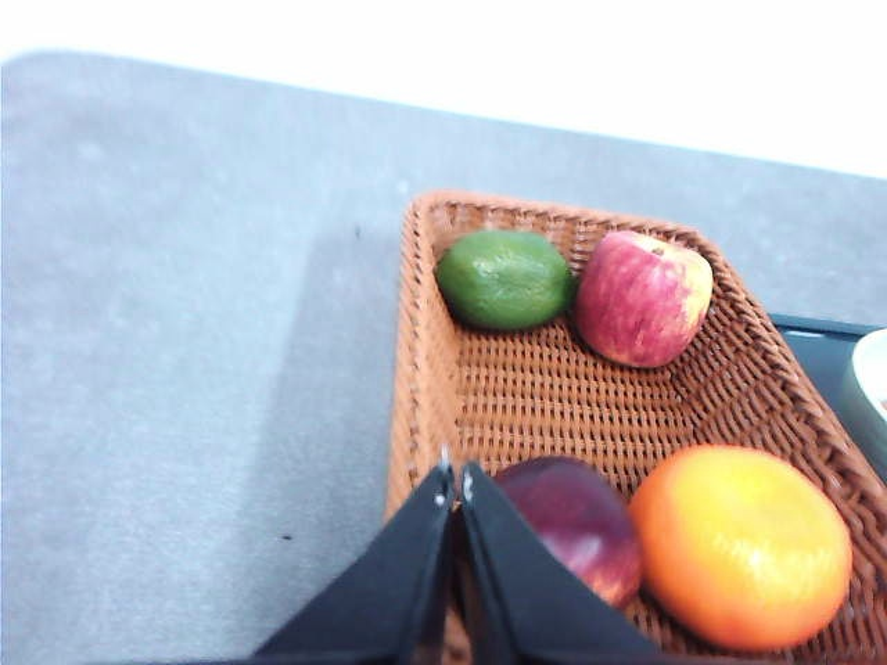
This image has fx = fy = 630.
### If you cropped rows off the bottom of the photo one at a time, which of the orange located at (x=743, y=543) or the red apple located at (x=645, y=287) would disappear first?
the orange

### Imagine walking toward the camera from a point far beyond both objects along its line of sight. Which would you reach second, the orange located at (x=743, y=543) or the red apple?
the orange

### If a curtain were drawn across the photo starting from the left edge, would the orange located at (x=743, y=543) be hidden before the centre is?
no

